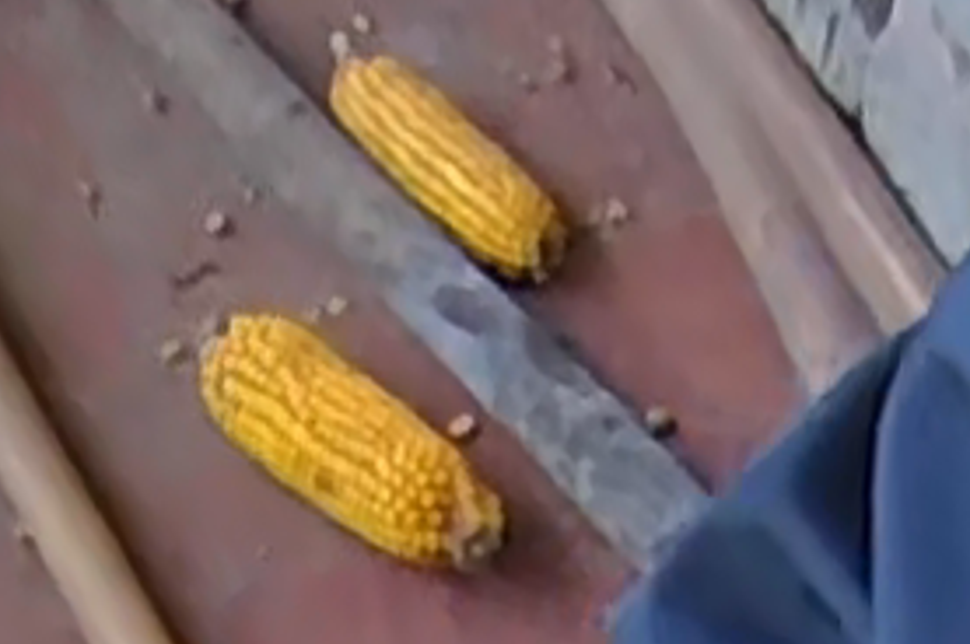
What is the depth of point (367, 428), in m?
0.94
